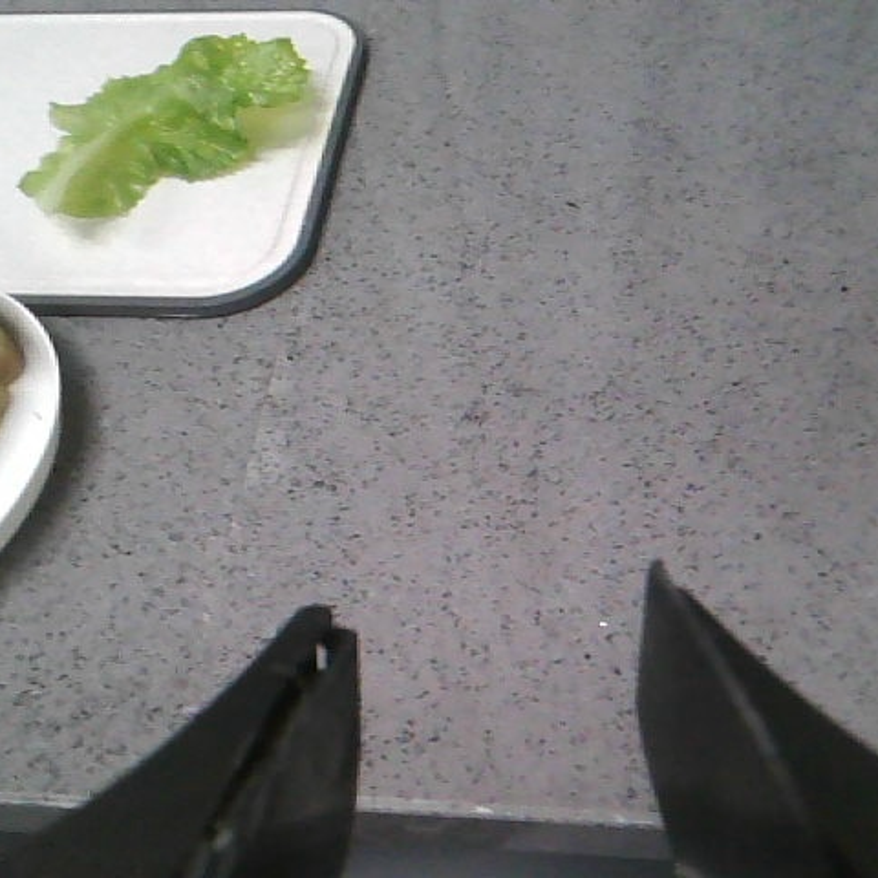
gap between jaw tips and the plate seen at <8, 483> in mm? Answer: 279mm
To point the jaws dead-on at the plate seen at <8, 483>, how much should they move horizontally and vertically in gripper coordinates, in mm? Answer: left: 176mm; down: 69mm
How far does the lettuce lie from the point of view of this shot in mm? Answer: 447mm
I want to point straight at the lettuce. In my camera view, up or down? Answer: up
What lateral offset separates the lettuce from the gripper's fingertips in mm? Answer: left: 156mm
